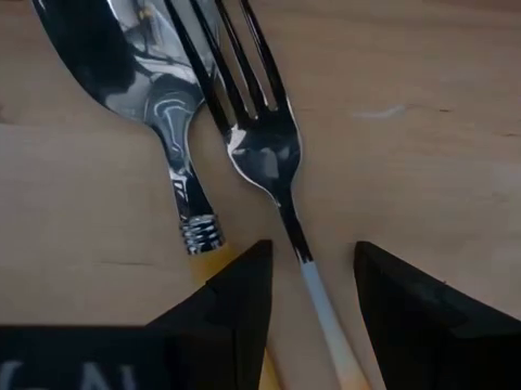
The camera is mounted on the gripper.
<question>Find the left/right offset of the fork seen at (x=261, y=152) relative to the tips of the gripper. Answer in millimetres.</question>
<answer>17 millimetres left.</answer>
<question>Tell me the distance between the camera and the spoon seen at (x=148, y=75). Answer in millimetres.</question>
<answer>About 96 millimetres.</answer>
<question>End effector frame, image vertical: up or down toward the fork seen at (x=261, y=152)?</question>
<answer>Up.</answer>
